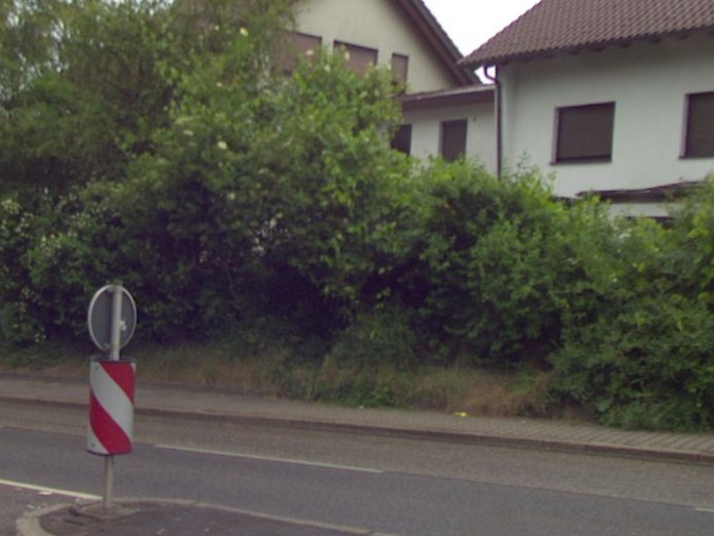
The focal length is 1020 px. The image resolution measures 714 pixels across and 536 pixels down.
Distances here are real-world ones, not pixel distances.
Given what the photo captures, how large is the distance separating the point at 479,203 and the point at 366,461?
21.6ft

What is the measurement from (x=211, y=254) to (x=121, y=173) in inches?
120

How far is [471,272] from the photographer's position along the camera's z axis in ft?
52.3

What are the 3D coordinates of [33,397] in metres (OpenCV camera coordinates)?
(-5.85, 2.27, 17.79)

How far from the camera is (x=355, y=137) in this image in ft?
62.7

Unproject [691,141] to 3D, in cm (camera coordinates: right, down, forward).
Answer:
(708, -263, 2357)

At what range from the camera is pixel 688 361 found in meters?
13.4

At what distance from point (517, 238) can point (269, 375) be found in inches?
185

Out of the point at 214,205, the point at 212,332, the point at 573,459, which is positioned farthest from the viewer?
the point at 212,332

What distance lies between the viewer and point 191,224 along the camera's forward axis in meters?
17.5

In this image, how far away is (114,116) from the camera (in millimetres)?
19039

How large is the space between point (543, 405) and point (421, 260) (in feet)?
10.8

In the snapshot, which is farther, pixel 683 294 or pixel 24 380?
pixel 24 380

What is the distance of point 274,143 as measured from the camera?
16.8m

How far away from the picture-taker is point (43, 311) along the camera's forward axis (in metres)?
21.0

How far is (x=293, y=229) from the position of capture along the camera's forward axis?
1653 cm

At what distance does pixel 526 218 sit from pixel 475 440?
4.12m

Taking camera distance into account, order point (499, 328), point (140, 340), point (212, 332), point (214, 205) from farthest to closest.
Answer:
point (140, 340) > point (212, 332) > point (214, 205) > point (499, 328)

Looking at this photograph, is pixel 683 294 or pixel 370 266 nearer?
pixel 683 294

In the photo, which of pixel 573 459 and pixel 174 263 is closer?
pixel 573 459

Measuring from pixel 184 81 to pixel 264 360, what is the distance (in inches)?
197

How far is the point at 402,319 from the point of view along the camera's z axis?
54.7ft

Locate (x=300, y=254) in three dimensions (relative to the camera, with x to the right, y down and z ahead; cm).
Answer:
(-95, -21, 1667)
